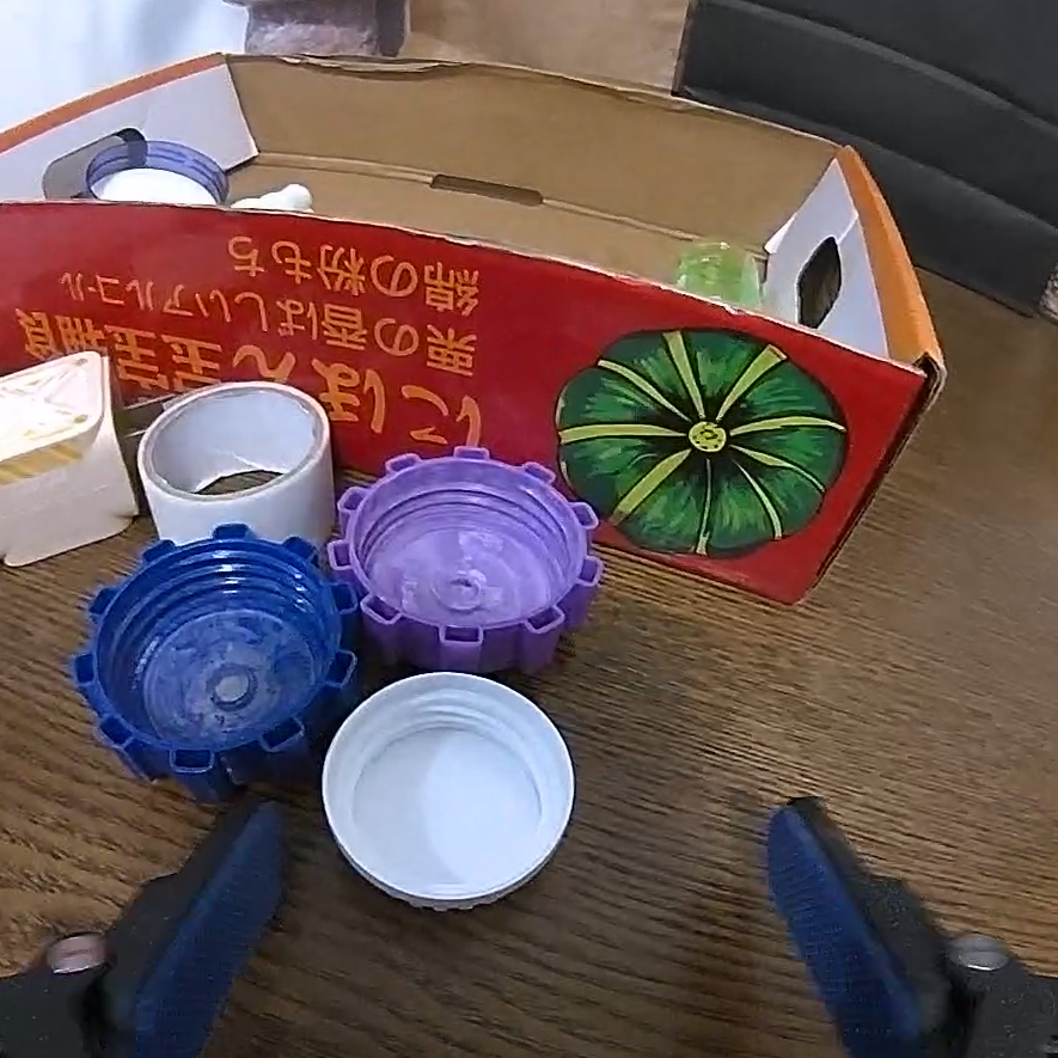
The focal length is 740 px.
Trading the positions of the white lid at (448, 776) and the blue lid at (215, 668), which of them, the blue lid at (215, 668) or the white lid at (448, 776), moves to the right?
A: the white lid
B: the blue lid

B

If I stand where the camera is, which way do I move my hand to go from the white lid at (448, 776) to the blue lid at (215, 668), left or right?
A: right
B: left

B

